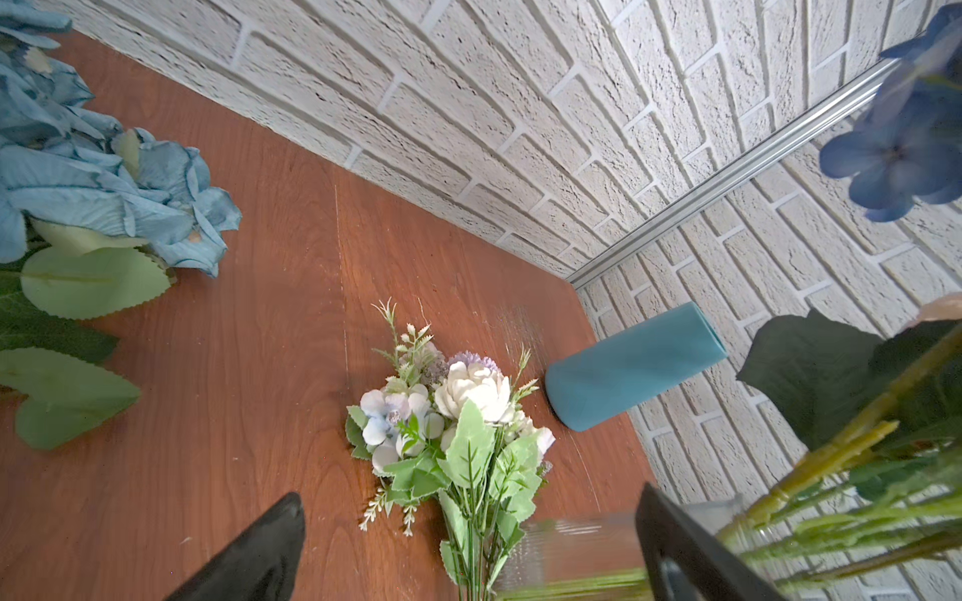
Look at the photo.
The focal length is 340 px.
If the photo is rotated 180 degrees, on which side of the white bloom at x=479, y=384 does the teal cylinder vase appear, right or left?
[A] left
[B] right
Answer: A
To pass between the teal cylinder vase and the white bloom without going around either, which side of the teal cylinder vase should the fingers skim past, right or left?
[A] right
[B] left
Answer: B
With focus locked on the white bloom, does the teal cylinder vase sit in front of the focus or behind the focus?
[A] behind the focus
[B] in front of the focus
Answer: A
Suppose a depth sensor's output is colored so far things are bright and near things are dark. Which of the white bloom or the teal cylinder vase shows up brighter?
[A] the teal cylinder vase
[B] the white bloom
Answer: A
